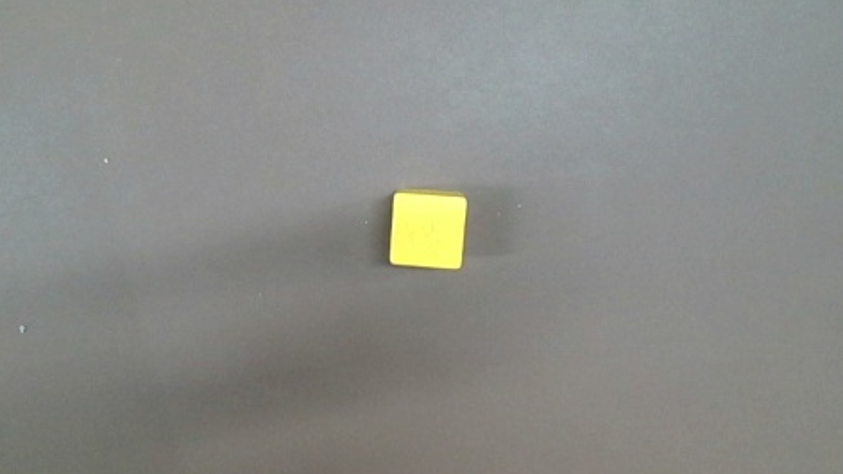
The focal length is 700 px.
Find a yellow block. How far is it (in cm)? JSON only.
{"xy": [428, 231], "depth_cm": 48.7}
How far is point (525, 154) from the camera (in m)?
0.511
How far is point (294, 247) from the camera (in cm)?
53.1
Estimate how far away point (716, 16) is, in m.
0.486
